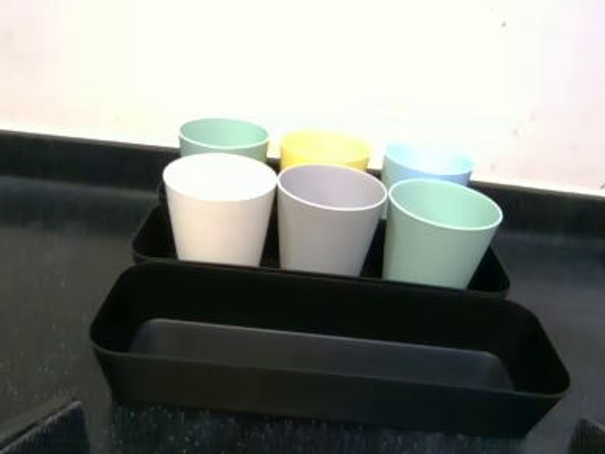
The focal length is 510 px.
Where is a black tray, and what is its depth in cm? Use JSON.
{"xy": [501, 358], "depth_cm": 33.2}
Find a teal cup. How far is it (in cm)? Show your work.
Position in the image: (438, 251)
Opposite edges: (388, 226), (490, 239)
Apparent size = sqrt((490 - 388)^2 + (239 - 226)^2) = 103 px
Real size: about 6.5 cm
Distance = focal length * real size / apparent size = 510 * 6.5 / 103 = 32.2 cm
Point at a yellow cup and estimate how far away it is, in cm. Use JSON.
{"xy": [309, 147], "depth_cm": 42.0}
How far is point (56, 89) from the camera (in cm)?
45.9
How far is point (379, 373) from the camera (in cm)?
32.0
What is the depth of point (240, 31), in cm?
42.5
